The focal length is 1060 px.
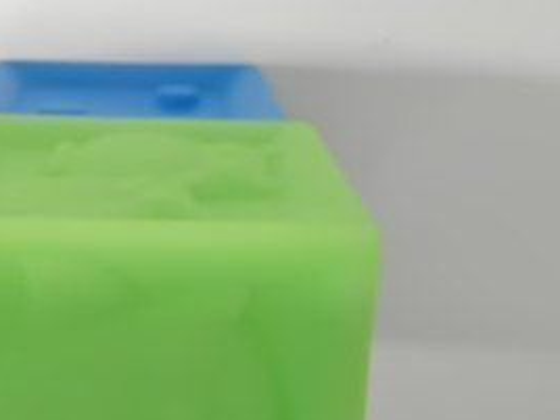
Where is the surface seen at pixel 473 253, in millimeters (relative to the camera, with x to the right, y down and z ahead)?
(40, 9, 231)

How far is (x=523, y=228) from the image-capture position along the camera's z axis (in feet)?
0.757

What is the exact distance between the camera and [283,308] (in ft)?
0.368

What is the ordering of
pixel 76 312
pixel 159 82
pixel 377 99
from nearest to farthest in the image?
pixel 76 312, pixel 159 82, pixel 377 99

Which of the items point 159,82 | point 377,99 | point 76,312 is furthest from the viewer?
point 377,99

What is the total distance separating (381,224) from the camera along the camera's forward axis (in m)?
0.228

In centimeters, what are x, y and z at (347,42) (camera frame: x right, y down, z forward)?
(1.3, -3.3, 21.5)

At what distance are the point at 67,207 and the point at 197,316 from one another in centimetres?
1.9

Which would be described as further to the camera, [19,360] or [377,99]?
[377,99]

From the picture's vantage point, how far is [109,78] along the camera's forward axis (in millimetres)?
198

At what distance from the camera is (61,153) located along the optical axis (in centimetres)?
13.7

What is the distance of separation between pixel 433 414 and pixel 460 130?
64 millimetres

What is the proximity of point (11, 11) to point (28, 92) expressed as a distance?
30mm

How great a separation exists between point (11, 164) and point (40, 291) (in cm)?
2.7

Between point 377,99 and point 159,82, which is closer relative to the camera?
point 159,82

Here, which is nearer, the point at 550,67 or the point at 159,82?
the point at 159,82

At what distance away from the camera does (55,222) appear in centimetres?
10.9

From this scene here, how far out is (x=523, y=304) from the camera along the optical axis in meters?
0.236

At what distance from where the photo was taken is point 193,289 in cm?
11.1

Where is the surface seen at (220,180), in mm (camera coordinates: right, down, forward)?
(-7, -4, 129)

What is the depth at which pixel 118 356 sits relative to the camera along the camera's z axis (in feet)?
0.368

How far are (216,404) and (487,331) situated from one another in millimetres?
132

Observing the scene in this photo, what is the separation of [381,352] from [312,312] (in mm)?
126
